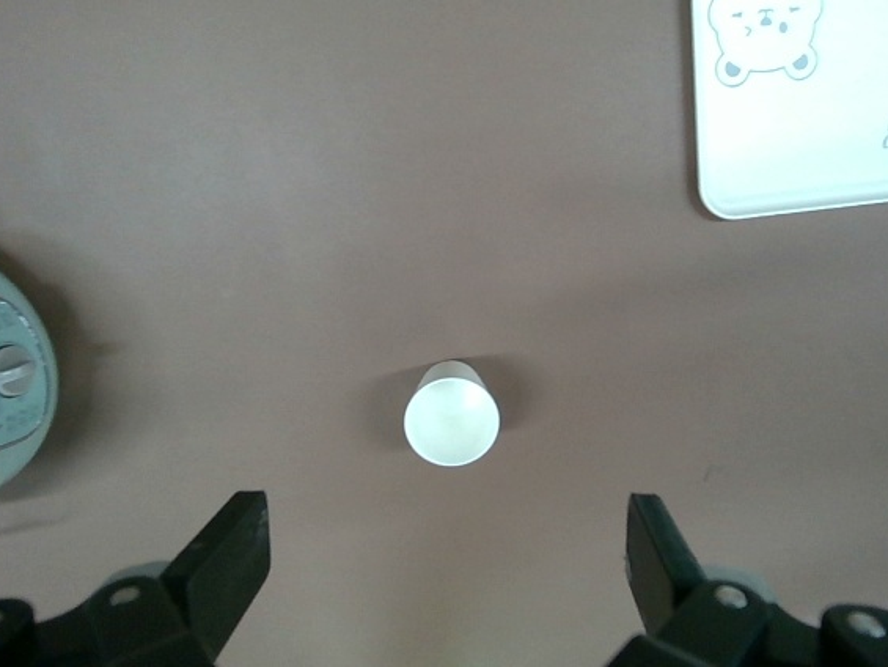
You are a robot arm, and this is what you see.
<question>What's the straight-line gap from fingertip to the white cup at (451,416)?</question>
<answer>Roughly 0.335 metres.</answer>
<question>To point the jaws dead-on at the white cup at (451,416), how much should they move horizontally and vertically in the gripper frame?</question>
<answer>Left: 0.018 metres, then down: 0.064 metres.</answer>
